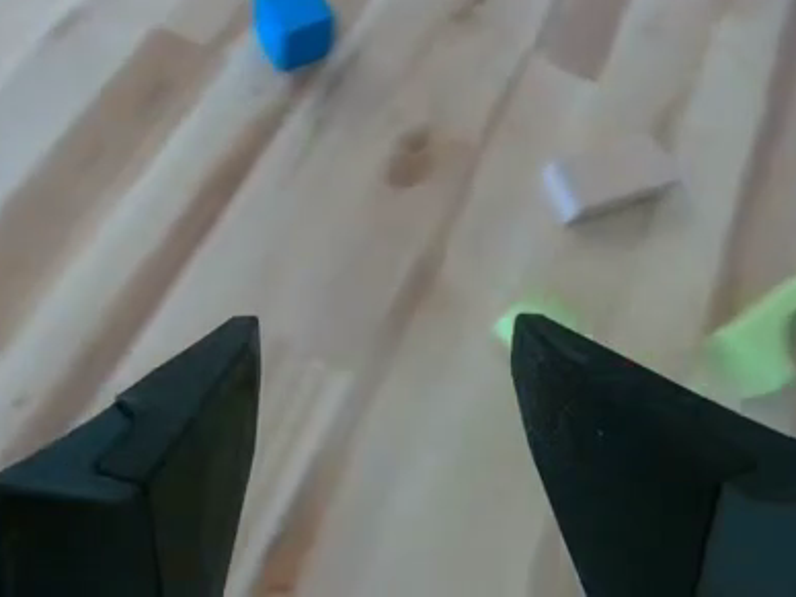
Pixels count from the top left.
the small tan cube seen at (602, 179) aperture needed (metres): 0.031
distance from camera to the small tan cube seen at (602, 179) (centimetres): 32.1
